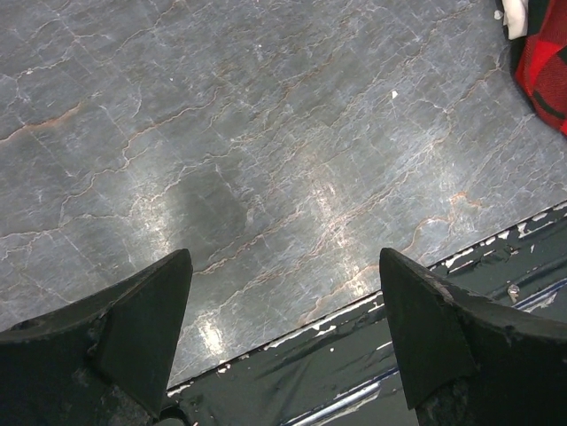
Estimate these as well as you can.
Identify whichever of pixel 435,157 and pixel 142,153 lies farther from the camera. Pixel 435,157 is more distant.
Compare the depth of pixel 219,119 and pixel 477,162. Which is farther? Pixel 477,162, by depth.
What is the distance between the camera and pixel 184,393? Pixel 184,393 sits about 226 mm away.
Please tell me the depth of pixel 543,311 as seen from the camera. Roughly 271 mm.
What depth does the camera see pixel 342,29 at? That's 223 mm.
